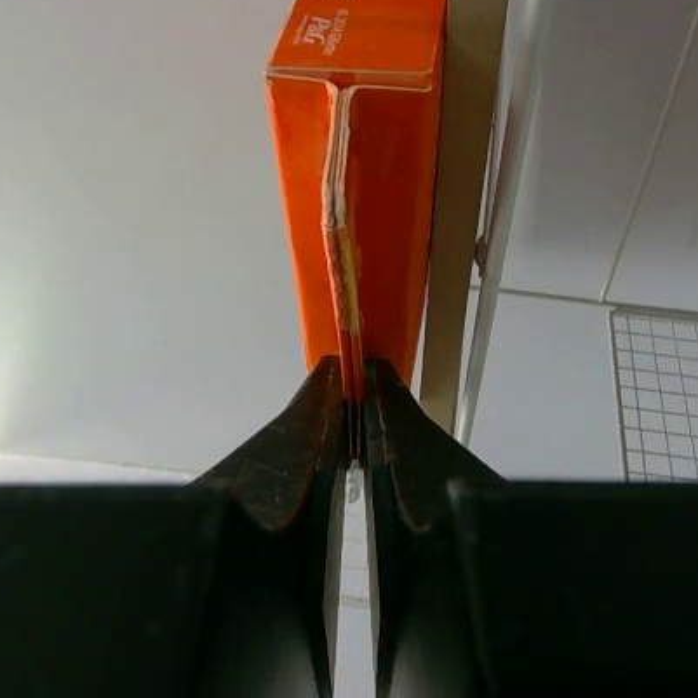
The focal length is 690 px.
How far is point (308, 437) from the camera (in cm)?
9.7
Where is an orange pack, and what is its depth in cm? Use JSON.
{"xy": [355, 67], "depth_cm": 9.7}
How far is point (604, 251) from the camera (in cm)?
38.4
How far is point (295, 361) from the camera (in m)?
0.561
